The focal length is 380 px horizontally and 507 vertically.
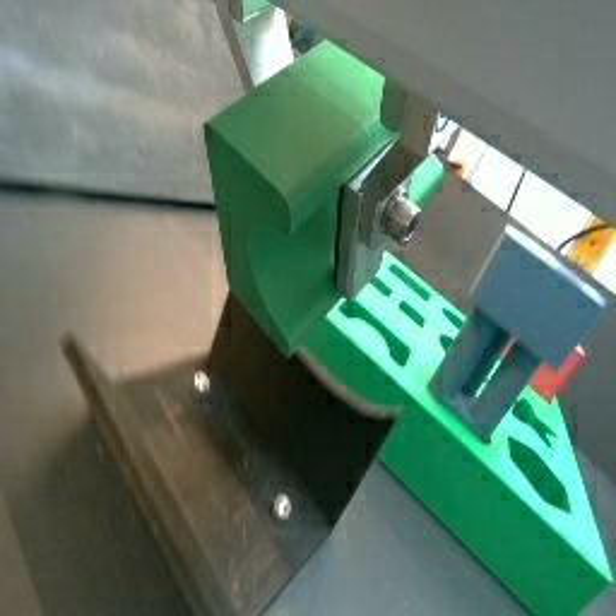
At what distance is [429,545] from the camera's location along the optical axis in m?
0.25

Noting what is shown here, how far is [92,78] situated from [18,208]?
0.394 ft

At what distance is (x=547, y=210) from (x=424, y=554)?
0.51 m

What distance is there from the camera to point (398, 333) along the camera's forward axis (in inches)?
12.66

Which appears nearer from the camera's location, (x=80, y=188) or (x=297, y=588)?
(x=297, y=588)

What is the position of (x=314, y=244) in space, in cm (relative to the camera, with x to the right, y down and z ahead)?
(0.5, -1.8, 14.3)

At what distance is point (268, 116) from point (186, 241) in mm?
262

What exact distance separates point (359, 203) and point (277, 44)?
0.06m

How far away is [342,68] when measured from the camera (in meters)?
0.13

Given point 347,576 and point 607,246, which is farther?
point 607,246

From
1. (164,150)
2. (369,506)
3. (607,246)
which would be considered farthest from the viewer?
(607,246)

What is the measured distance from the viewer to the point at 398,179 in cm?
11.0

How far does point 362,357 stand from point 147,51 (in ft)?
1.07

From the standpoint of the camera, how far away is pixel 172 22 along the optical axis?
0.42m

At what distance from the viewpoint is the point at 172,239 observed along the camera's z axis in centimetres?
34.9

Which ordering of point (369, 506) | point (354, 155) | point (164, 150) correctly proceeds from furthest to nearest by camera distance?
point (164, 150), point (369, 506), point (354, 155)

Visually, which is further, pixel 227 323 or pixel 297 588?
pixel 227 323

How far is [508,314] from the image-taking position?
0.779ft

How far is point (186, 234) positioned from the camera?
36.8cm

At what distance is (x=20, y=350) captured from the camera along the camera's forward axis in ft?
0.65

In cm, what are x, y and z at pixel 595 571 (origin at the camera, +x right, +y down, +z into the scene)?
(18.1, 12.2, 23.0)

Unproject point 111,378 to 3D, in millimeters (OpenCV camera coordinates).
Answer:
(-109, 31, 215)

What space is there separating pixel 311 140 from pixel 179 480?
141mm
